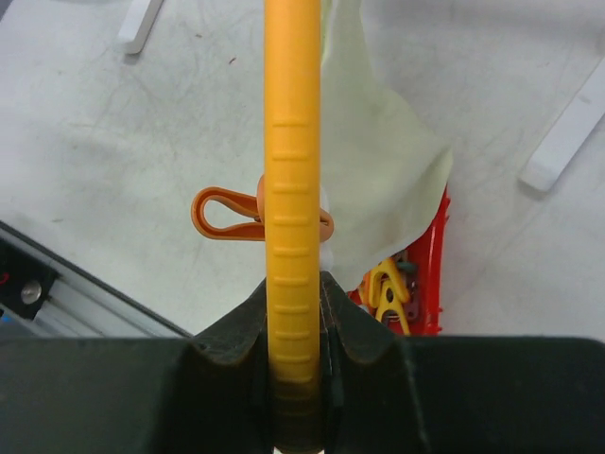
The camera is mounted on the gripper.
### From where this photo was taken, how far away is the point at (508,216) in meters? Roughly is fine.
approximately 0.35 metres

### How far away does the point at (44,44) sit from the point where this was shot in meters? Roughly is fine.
approximately 0.58 metres

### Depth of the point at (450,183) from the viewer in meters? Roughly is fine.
approximately 0.38 metres

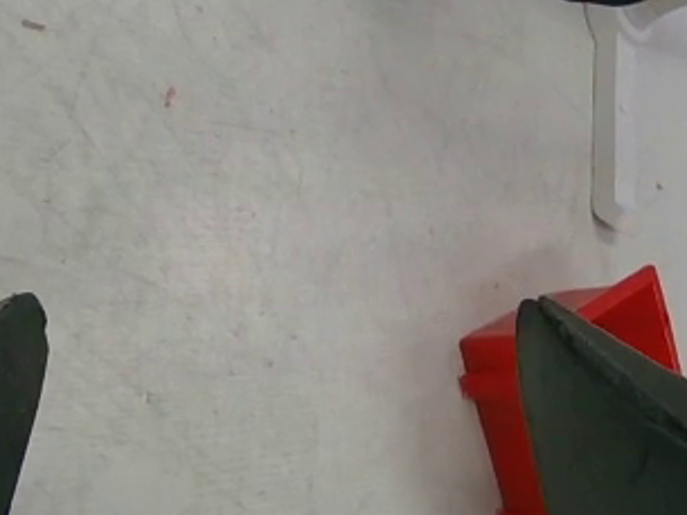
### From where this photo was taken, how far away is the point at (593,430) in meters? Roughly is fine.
approximately 0.11 metres

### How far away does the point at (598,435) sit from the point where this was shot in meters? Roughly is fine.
approximately 0.11 metres

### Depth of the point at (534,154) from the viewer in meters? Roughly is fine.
approximately 0.62 metres

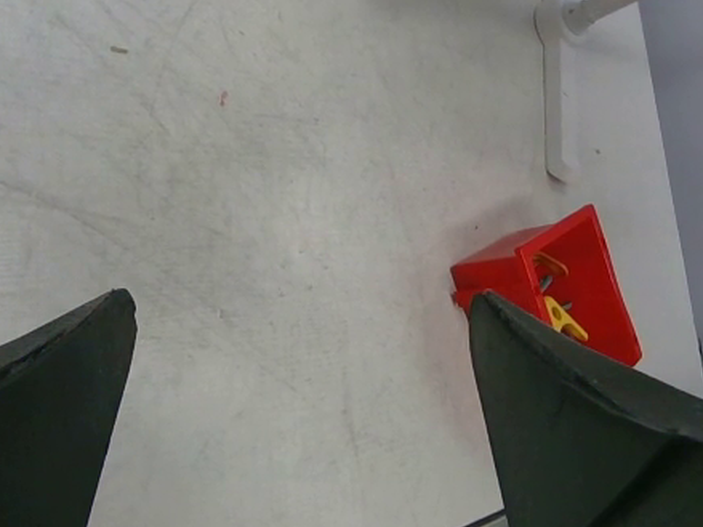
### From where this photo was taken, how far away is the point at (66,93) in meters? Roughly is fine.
approximately 0.34 metres

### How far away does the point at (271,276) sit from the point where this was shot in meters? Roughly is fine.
approximately 0.42 metres

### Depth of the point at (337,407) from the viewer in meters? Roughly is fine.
approximately 0.44 metres

